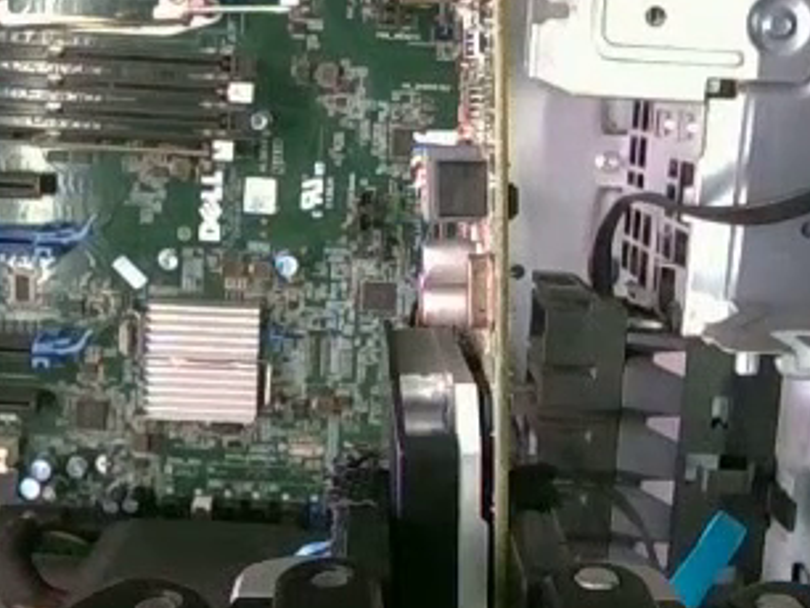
Set the gripper width for the silver heat sink: how wide is it (millimeters)?
Close to 42 mm.

i need the depth for the metal drive cage
I need it in millimeters.
I'd say 304 mm.

Which is at a greater distance from the camera, the gpu or the motherboard?
That's the motherboard.

